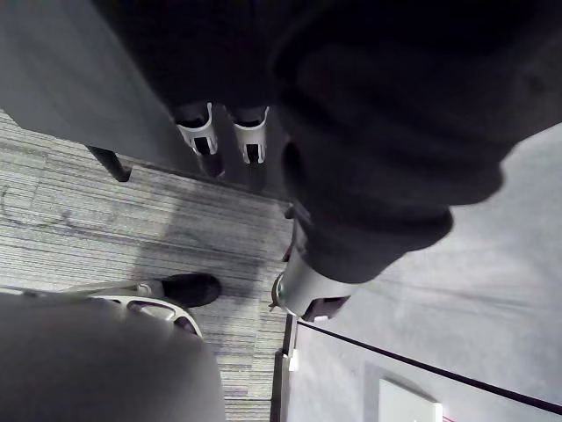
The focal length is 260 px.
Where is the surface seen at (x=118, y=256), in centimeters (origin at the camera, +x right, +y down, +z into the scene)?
(-34.8, 7.6, 54.4)

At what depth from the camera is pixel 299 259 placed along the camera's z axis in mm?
108

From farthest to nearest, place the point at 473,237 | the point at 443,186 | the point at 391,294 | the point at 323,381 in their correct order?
1. the point at 323,381
2. the point at 391,294
3. the point at 473,237
4. the point at 443,186

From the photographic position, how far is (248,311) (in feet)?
2.017

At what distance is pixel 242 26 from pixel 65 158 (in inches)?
25.97

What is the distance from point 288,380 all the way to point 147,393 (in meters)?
0.571

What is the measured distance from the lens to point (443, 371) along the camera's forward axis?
0.276 metres

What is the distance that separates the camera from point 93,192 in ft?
1.794

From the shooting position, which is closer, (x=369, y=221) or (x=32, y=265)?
(x=369, y=221)

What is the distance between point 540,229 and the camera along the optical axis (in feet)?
0.718

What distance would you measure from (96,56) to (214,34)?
0.241m

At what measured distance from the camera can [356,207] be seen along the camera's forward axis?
0.072m

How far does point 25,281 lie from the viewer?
0.491m

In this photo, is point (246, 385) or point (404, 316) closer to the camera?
point (404, 316)

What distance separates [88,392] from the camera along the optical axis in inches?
4.55

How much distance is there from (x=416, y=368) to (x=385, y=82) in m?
0.352

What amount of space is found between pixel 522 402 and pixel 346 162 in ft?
0.912

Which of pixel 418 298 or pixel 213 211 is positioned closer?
pixel 418 298

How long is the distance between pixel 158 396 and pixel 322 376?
43.9 cm

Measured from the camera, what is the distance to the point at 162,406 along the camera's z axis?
13.6 centimetres

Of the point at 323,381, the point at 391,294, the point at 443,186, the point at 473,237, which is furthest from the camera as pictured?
the point at 323,381

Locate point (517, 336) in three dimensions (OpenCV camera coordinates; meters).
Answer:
(0.193, 0.098, 0.221)

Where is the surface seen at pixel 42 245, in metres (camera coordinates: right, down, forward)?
(-0.475, 0.051, 0.508)
